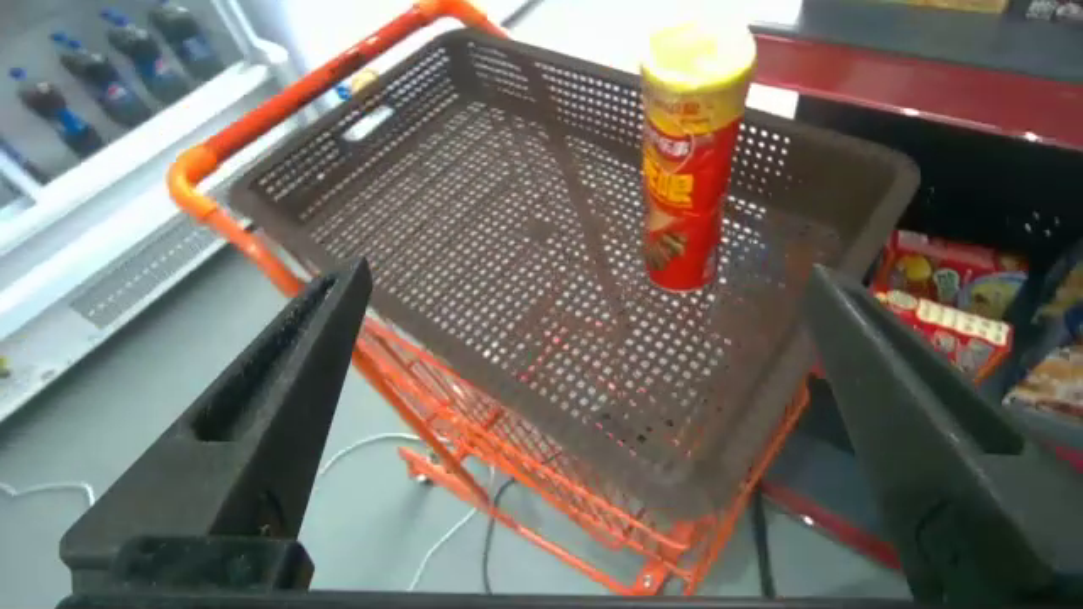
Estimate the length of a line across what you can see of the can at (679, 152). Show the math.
Actual span ≈ 5.7 cm
Opposite edges: (644, 145), (730, 162)
Span in pixels = √((730 − 644)² + (162 − 145)²) = 88 px
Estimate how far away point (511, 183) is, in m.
0.58
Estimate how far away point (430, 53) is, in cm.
61.9
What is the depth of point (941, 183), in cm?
65.9
